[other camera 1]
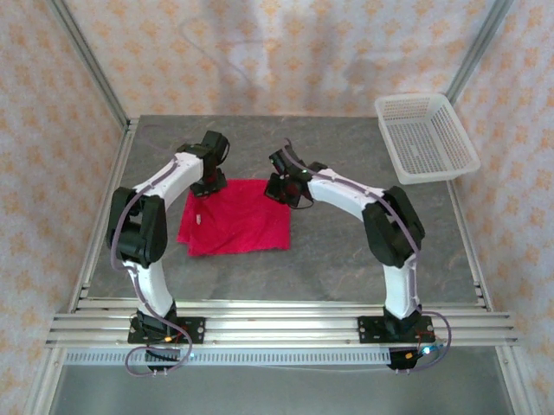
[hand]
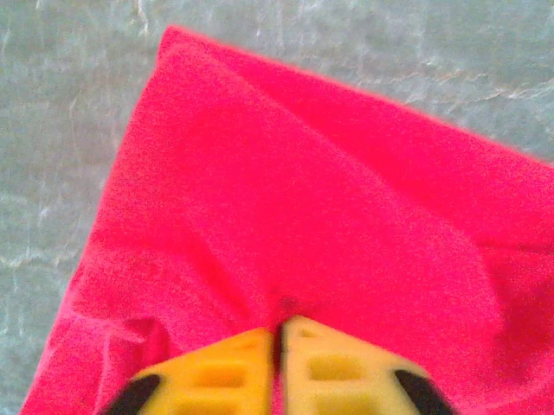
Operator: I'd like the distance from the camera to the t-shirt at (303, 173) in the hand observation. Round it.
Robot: about 14 centimetres
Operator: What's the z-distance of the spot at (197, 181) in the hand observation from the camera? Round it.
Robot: about 14 centimetres
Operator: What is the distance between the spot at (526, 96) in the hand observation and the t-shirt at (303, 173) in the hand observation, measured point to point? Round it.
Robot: about 10 centimetres
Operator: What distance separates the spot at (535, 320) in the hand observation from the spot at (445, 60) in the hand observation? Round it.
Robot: about 12 centimetres
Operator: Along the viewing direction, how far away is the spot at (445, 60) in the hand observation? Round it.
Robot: about 14 centimetres
